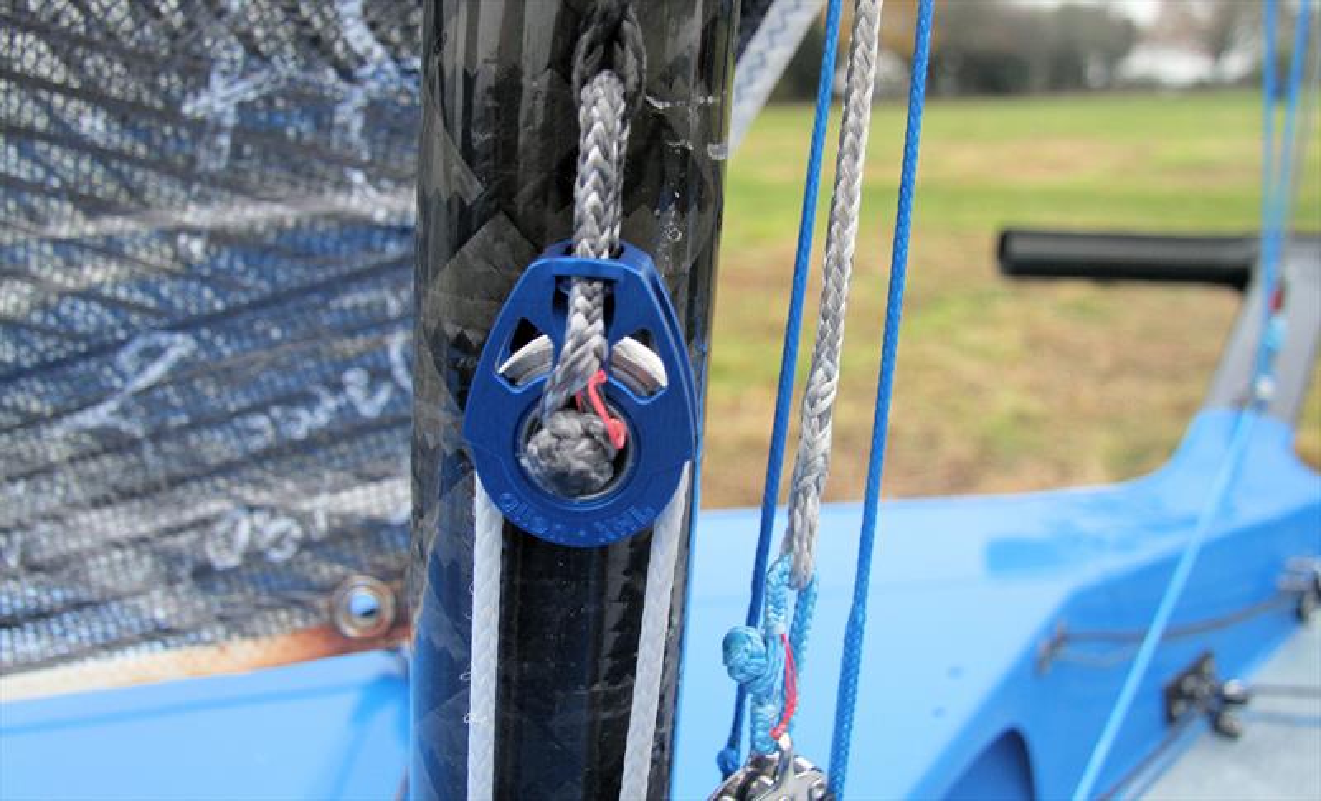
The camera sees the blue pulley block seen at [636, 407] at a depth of 342 mm.
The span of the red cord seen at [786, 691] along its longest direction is 21 mm.
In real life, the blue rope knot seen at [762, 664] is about 46 mm long.
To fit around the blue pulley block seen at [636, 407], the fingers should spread 43 mm.
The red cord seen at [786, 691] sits 390 mm from the camera.
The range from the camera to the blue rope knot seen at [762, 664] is 379 mm.
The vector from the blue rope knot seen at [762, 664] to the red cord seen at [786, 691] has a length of 15 mm.
